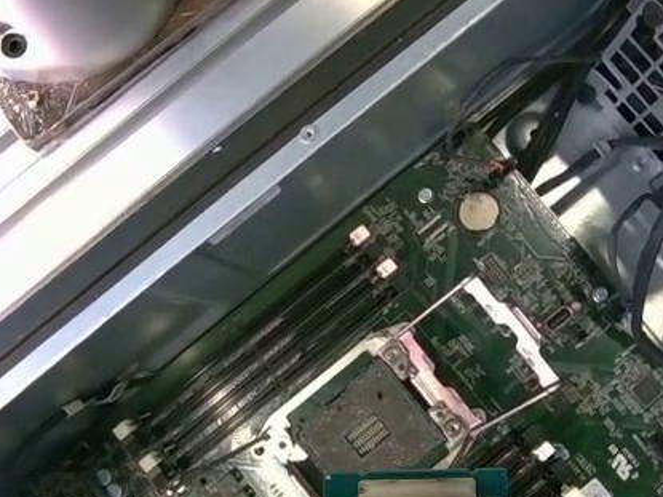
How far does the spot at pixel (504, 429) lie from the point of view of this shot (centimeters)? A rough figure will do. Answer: About 30 centimeters from the camera.
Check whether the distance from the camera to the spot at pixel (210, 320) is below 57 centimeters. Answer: Yes.
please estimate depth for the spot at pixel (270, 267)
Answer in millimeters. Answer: About 311 millimeters.
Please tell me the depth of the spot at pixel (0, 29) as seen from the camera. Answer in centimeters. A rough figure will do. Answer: It's about 33 centimeters away.
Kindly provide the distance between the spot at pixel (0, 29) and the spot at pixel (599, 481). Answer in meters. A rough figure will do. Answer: Roughly 0.37 meters.
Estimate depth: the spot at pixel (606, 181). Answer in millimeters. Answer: Maybe 329 millimeters.
